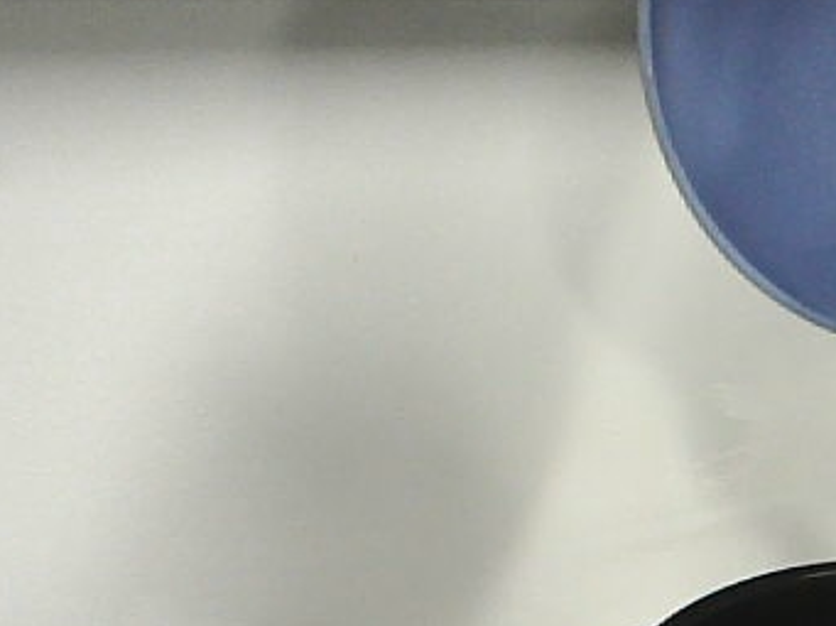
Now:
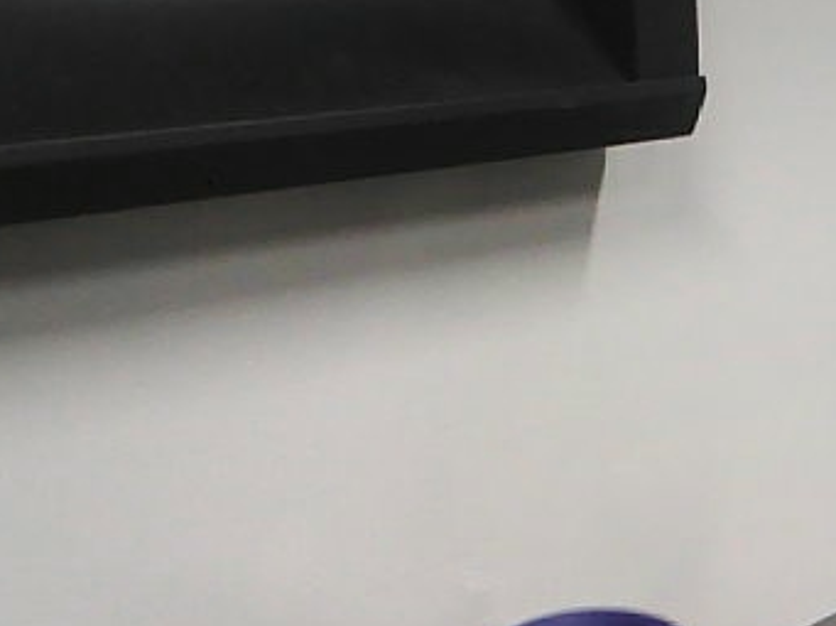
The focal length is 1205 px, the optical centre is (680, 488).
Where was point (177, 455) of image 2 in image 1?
[478, 220]
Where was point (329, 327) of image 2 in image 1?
hidden
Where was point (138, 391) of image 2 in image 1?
[452, 142]
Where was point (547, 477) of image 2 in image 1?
hidden
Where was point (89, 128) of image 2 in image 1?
out of view
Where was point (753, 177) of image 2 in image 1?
out of view
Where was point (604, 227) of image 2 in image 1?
out of view
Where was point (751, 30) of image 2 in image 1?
out of view
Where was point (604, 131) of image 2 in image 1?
out of view
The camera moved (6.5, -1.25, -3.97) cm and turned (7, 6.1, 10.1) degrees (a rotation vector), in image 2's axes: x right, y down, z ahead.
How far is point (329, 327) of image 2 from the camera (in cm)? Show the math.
Match in image 1: hidden, so can't triangulate
Depth ≈ 49.4 cm
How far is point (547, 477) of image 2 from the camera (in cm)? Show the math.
Match in image 1: hidden, so can't triangulate
Depth ≈ 57.6 cm
